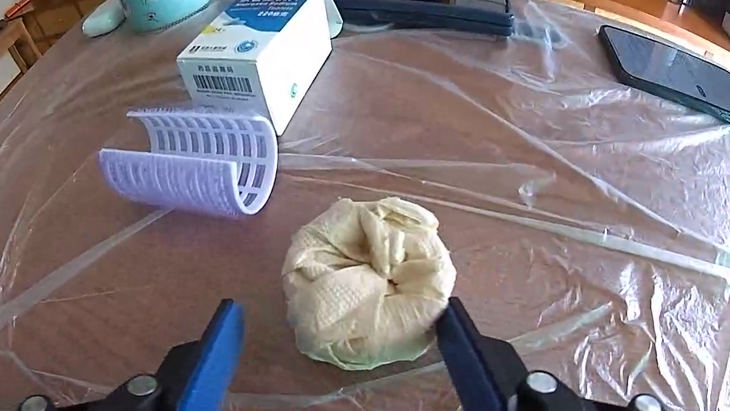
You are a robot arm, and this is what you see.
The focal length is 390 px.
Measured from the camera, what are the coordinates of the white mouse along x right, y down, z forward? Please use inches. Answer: (-8.8, -7.3, 11.3)
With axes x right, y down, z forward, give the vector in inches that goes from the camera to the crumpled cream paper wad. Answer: (0.3, 0.8, 4.4)
